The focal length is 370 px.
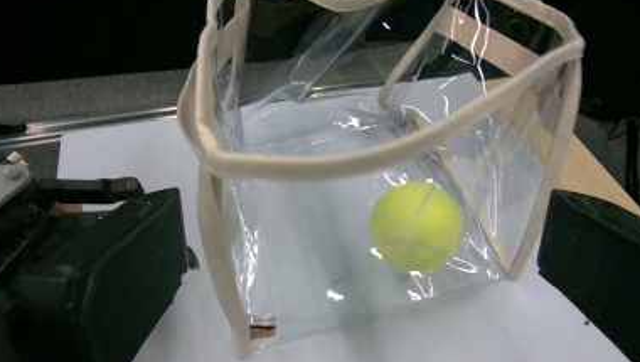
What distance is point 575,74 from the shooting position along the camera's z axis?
214 mm

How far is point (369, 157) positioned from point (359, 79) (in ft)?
1.017

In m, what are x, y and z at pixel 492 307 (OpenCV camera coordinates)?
(0.149, 0.109, 0.310)

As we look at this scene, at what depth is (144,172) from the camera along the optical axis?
0.371 m

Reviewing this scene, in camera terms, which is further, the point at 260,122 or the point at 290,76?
the point at 260,122

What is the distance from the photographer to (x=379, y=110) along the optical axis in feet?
1.408

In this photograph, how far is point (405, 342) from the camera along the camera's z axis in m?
0.291

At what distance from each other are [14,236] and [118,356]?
0.654ft

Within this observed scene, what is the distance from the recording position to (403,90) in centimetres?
44.7

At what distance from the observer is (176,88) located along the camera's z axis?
1.359m

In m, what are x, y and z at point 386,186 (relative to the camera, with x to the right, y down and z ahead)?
(0.069, 0.005, 0.378)

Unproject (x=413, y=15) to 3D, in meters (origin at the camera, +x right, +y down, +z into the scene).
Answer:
(0.093, -0.164, 0.358)

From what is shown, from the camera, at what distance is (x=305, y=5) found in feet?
0.865

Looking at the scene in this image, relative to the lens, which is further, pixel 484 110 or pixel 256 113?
pixel 256 113

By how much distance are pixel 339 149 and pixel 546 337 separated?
0.846 feet

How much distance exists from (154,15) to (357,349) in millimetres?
1123

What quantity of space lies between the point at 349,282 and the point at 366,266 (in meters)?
0.021

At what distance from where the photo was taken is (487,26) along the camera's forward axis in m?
0.322

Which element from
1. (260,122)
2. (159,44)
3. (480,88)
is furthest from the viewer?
(159,44)

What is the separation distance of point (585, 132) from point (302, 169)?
1590 mm

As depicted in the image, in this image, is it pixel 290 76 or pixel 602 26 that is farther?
pixel 602 26

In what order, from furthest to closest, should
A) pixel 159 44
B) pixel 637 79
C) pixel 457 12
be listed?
1. pixel 637 79
2. pixel 159 44
3. pixel 457 12

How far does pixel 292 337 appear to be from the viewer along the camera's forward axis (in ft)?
0.954
